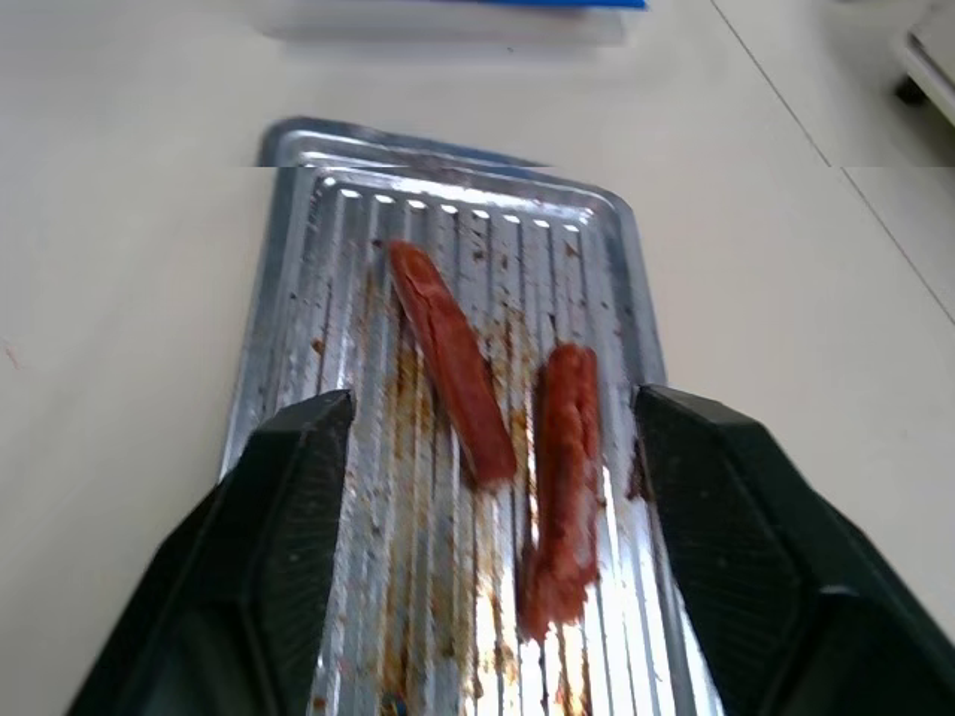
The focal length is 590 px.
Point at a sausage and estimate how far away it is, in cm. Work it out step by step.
Pixel: (439, 324)
Edges: (407, 244), (504, 483)
Span in pixels = sqrt((504 - 407)^2 + (483 - 244)^2) = 258 px
Real span: about 8.7 cm
Distance from the camera = focal length * real span / span in pixels = 590 * 8.7 / 258 = 19.9 cm
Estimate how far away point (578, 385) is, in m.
0.194
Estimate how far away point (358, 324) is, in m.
0.196
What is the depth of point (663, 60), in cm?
31.5
